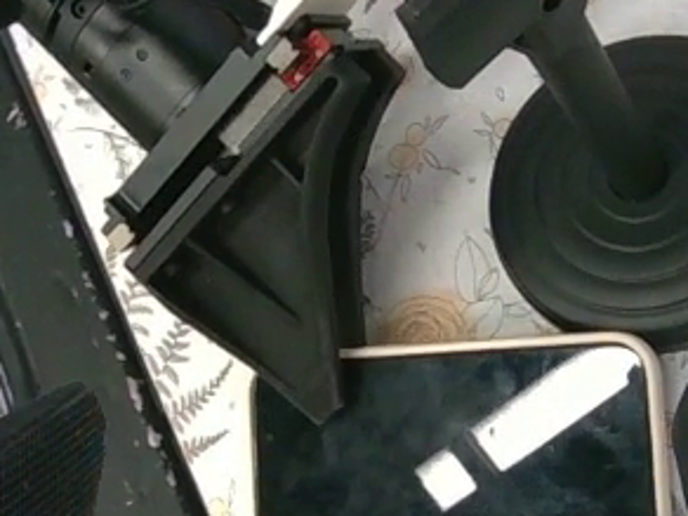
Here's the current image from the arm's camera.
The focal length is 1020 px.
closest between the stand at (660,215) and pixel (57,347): The stand at (660,215)
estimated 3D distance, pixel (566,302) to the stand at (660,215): 4.3 centimeters
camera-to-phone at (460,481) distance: 33.9 centimeters
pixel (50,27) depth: 33.7 centimeters
